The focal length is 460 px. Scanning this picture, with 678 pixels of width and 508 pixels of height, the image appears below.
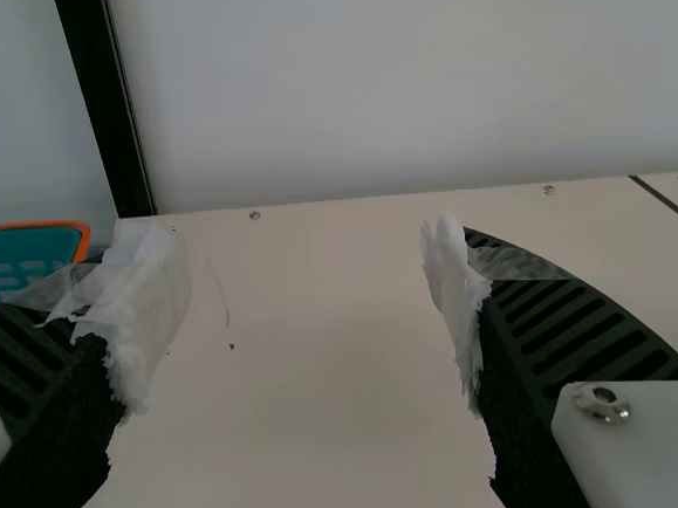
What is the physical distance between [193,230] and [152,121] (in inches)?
5.75

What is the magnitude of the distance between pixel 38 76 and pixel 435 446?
553 mm

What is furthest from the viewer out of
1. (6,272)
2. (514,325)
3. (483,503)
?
(6,272)

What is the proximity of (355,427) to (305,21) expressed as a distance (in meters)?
0.442

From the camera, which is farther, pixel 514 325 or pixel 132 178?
pixel 132 178

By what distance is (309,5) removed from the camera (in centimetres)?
51.3

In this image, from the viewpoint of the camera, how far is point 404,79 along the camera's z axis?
591mm

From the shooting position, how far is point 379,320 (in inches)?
18.59

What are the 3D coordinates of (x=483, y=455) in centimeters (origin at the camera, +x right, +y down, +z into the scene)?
(11.7, 16.4, 37.3)

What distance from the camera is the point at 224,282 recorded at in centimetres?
49.3

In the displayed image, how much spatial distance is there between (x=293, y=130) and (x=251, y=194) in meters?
0.112

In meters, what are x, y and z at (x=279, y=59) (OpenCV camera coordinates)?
(-0.072, -0.236, 0.545)

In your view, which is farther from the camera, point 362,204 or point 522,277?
point 362,204

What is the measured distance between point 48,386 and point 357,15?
549 millimetres

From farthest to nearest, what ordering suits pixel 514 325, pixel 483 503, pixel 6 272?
pixel 6 272 → pixel 483 503 → pixel 514 325

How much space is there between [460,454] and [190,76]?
493 mm

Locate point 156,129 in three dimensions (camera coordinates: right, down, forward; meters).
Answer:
(-0.228, -0.156, 0.566)

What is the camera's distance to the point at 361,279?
1.681ft

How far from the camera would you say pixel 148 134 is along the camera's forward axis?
0.567 m

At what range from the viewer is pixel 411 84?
598 millimetres

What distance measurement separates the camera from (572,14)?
57.3cm

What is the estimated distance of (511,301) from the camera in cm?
9.3

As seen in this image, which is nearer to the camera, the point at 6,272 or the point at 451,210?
the point at 6,272
